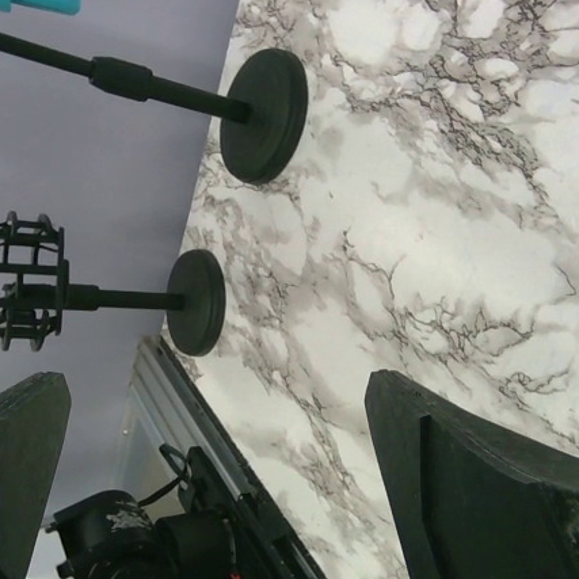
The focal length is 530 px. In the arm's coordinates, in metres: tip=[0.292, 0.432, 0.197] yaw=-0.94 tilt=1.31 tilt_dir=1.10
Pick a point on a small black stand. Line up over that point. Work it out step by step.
Small black stand: pixel (27, 309)
Where the gripper would land: (563, 385)
Offset right in the picture ≈ -0.298 m
Offset up in the picture ≈ 0.067 m
Picture right, in the arm's axes = (cos(yaw), sin(yaw)) = (cos(-0.94), sin(-0.94)) = (0.590, -0.808)
Picture up, in the arm's axes = (-sin(yaw), cos(yaw)) = (0.808, 0.590)
Move = offset right × picture right + offset up × picture up = -0.298 × (0.590, -0.808) + 0.067 × (0.808, 0.590) = (-0.122, 0.280) m
Target = tip + move = (0.292, 0.432) + (-0.122, 0.280) = (0.170, 0.712) m
Length of the move = √((-0.122)² + 0.280²) = 0.305 m
Lined up before moving (within 0.02 m)? 0.305 ≥ 0.02, so no
